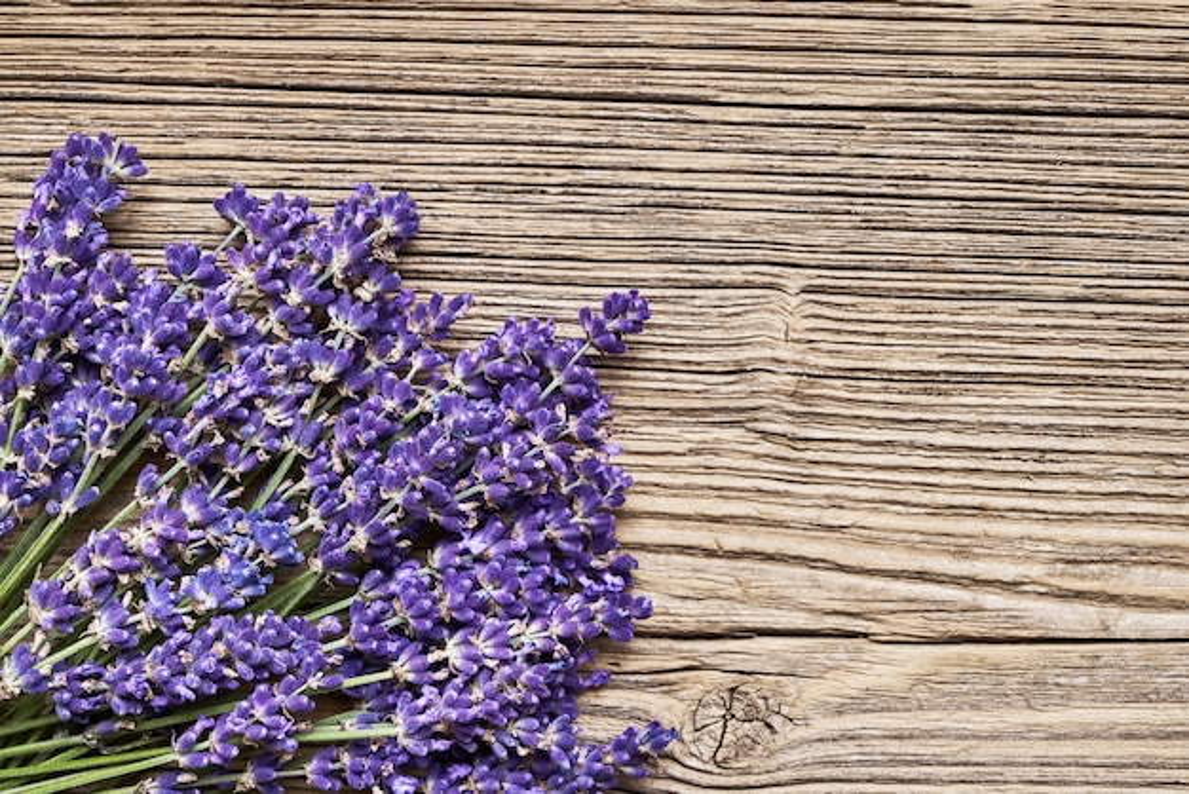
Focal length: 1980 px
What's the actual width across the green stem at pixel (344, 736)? around 0.2 cm
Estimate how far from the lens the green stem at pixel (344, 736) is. around 36.4 cm
